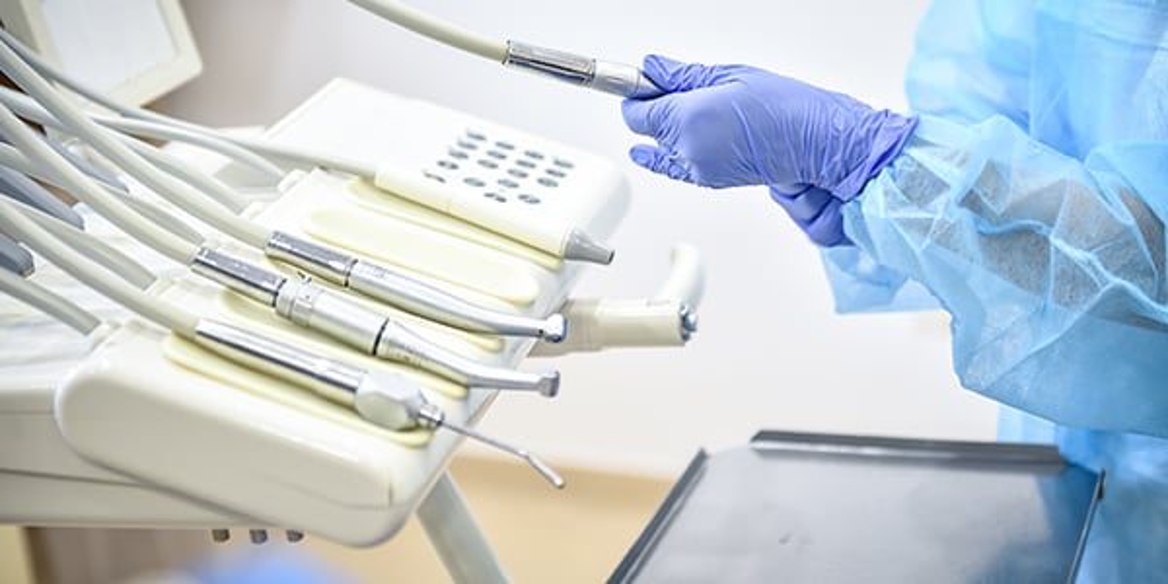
[INFO] point-to-point distance the blue latex glove near [764, 137]–the syringe metal tip near [511, 450]: 0.36 meters
[INFO] more distant of the syringe metal tip near [511, 450] / the blue latex glove near [764, 137]: the blue latex glove
[INFO] the spot at [1114, 187]–the spot at [962, 162] distance: 0.09 meters
[INFO] dist the spot at [281, 257] to the spot at [363, 345]: 0.08 meters
[INFO] nearer item, the spot at [962, 162] vs the spot at [281, 257]: the spot at [281, 257]
